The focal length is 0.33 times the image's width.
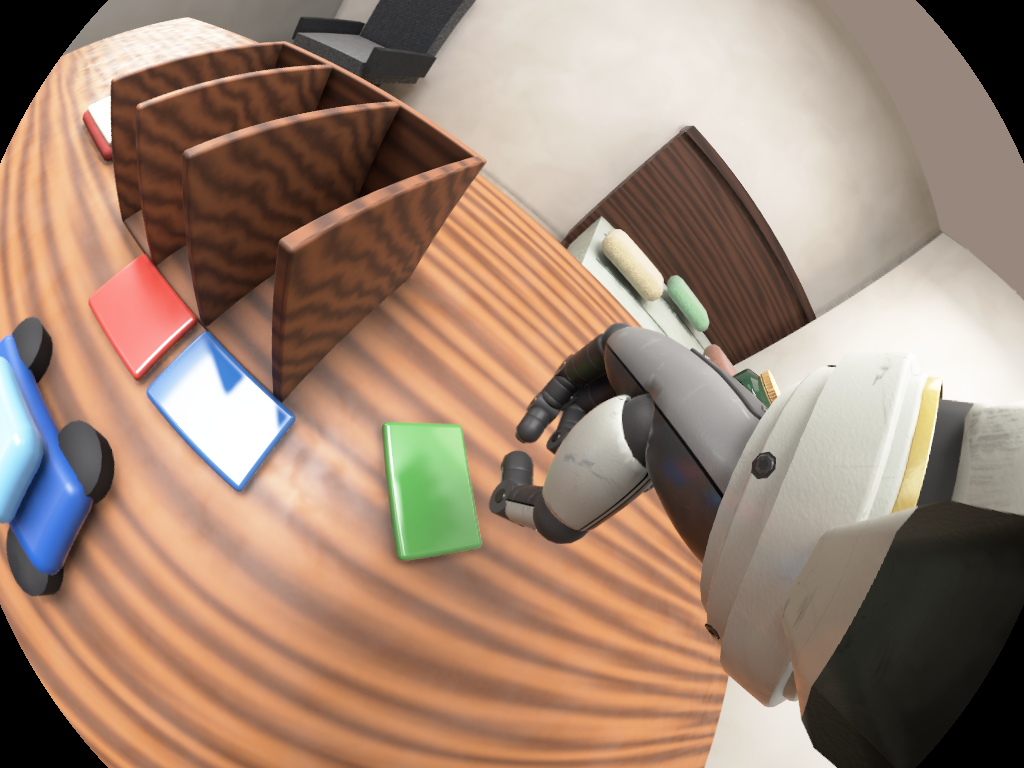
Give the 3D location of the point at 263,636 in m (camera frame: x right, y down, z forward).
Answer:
(-0.134, 0.136, 0.109)

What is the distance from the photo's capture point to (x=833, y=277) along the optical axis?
4.884ft

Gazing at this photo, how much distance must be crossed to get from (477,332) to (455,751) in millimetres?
341

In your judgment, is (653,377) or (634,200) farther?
(634,200)

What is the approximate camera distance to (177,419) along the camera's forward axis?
12.1 cm

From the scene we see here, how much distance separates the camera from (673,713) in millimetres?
226

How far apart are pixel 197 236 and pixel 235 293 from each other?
71 millimetres

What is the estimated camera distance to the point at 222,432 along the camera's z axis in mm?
137

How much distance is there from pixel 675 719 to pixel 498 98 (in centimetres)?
259.1

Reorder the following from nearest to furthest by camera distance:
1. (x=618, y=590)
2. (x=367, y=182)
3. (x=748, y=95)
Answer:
(x=367, y=182)
(x=618, y=590)
(x=748, y=95)

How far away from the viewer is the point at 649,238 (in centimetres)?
170.7

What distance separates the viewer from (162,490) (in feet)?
0.35

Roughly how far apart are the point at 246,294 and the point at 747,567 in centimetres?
27.4

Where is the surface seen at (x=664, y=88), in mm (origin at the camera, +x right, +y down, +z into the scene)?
(860, -1667, 1233)

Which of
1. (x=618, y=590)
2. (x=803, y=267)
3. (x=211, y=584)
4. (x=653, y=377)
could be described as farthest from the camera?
(x=803, y=267)

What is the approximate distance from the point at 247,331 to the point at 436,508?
0.17m

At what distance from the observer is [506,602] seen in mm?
204

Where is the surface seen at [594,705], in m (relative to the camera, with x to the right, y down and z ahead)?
(0.072, 0.282, 0.192)

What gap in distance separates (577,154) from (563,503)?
7.256 feet

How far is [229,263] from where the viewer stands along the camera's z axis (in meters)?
0.14

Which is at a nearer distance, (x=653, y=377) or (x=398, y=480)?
(x=653, y=377)

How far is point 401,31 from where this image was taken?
3.871 feet

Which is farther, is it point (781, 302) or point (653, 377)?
point (781, 302)
